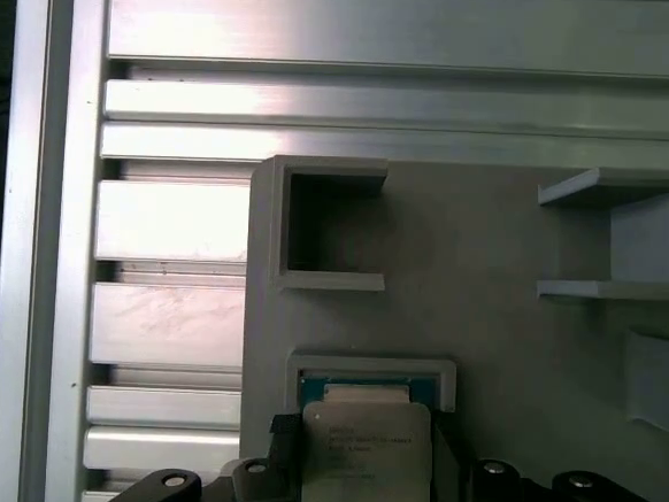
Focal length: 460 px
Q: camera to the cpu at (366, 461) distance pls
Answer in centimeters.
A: about 14.7 cm
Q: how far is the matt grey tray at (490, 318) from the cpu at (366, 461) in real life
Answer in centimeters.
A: about 6.7 cm
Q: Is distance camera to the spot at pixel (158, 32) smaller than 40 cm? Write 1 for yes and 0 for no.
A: 1
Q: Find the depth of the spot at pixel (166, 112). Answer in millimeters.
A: about 180 mm
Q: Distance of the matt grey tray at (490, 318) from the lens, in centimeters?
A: about 16.7 cm
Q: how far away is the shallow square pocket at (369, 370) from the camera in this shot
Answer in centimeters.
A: about 15.4 cm
